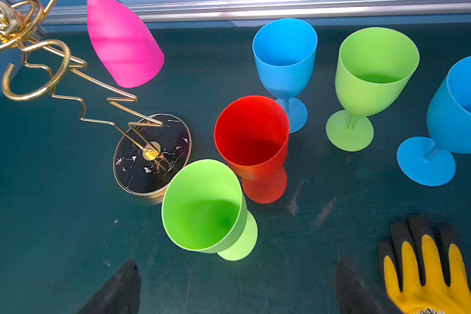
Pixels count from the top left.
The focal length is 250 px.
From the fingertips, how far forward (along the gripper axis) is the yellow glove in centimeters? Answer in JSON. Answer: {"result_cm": 9.4}
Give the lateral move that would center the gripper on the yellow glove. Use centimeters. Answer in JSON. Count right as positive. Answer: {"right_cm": 22.6}
